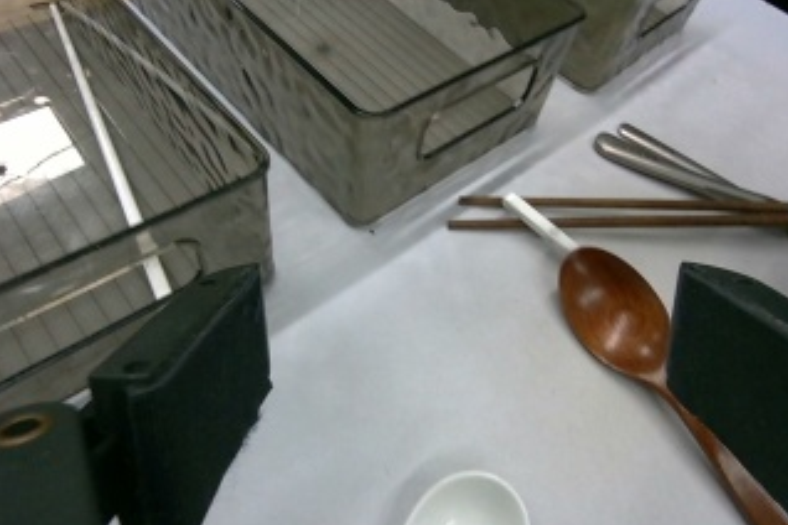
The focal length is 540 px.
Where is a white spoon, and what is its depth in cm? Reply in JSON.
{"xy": [467, 516], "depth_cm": 19.4}
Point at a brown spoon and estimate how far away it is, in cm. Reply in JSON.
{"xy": [613, 308], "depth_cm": 25.4}
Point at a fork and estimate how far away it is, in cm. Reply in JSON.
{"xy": [633, 149], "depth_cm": 33.4}
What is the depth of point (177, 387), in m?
0.066
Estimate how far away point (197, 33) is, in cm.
29.5
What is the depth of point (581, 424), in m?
0.236
